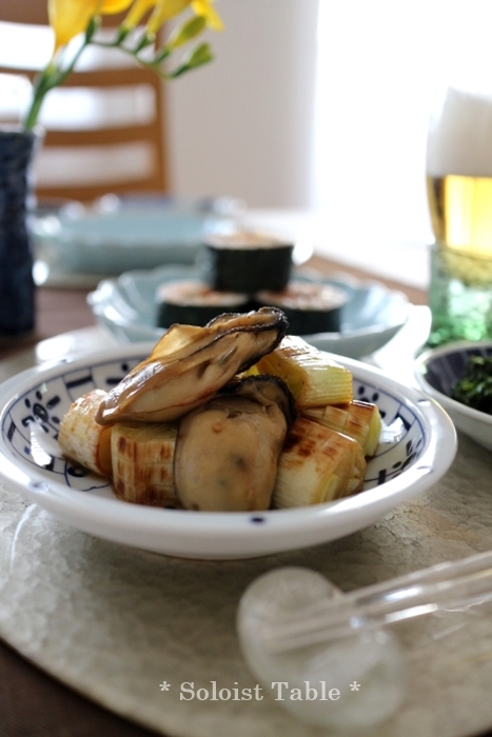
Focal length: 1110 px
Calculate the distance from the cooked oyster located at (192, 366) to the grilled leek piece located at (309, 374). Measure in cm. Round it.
5

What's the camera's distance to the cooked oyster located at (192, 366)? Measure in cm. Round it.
38

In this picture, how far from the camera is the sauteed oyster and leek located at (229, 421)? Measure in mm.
378

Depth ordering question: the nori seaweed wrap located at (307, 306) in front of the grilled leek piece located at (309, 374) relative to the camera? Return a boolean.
False

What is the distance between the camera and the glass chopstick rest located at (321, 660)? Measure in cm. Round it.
31

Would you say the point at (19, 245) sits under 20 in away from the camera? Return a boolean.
False

